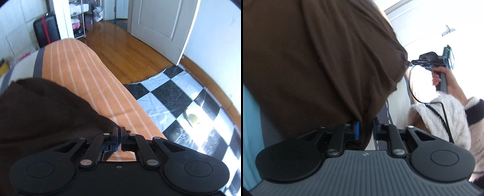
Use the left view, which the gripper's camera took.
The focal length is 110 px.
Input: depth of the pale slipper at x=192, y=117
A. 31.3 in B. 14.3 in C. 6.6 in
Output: A
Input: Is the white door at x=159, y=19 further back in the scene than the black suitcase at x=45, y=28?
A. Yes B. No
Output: A
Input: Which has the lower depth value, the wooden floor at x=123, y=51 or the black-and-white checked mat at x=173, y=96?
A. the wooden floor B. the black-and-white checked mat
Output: B
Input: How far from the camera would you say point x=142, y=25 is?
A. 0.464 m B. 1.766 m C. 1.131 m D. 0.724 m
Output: C
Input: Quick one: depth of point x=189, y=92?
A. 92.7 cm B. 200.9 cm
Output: A
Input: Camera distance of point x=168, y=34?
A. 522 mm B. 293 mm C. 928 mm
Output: C
